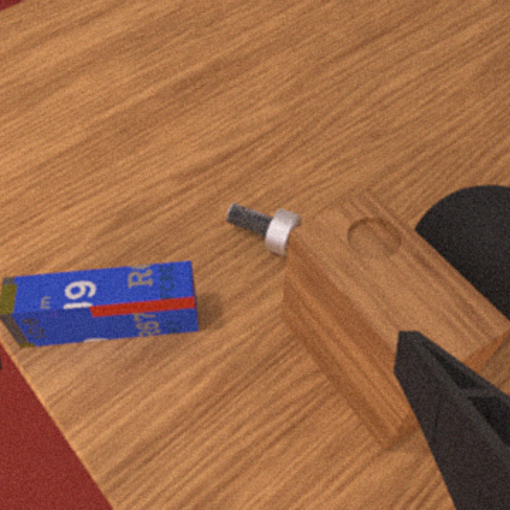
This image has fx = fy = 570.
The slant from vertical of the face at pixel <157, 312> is 0 deg.
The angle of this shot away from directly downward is 36 deg.
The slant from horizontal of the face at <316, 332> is 90 deg.
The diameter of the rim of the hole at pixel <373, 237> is 0.021 m.
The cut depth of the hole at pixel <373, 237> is 0.003 m.
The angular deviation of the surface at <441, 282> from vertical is 90 deg.
